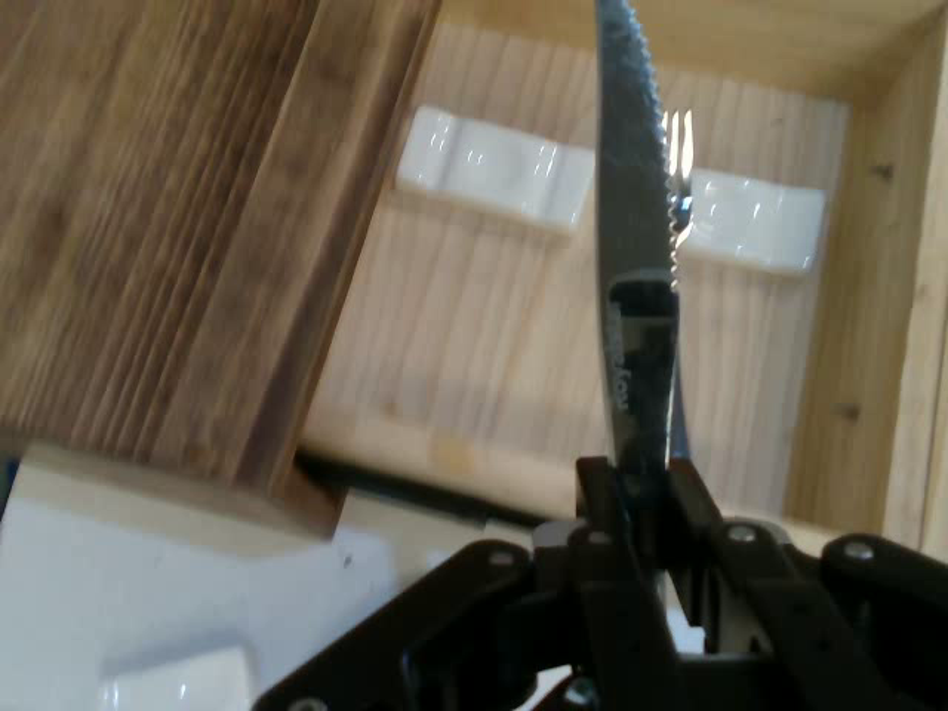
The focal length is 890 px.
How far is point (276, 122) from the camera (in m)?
0.388
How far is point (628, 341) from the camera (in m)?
0.165
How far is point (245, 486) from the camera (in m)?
0.341
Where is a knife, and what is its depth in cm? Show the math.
Position in the image: (633, 221)
Edge pixels: (597, 250), (674, 245)
Apparent size = sqrt((674 - 597)**2 + (250 - 245)**2) = 77 px
True size ~ 1.4 cm
Depth = focal length * true size / apparent size = 890 * 1.4 / 77 = 16.2 cm
